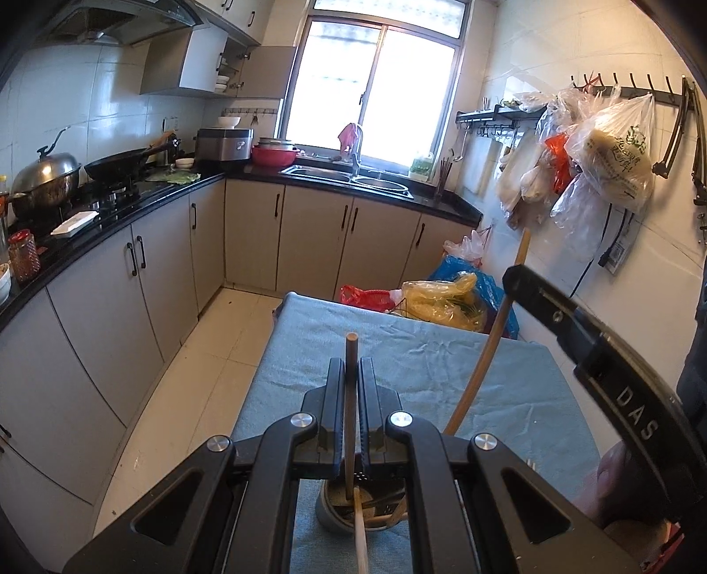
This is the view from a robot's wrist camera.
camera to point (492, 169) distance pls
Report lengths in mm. 1234mm
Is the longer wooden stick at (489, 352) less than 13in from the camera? yes
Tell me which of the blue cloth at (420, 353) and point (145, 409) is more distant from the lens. point (145, 409)
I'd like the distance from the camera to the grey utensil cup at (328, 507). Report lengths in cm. 17.6cm
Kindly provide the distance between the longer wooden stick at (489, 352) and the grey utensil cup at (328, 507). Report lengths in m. 0.180m
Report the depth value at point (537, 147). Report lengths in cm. 71.3cm
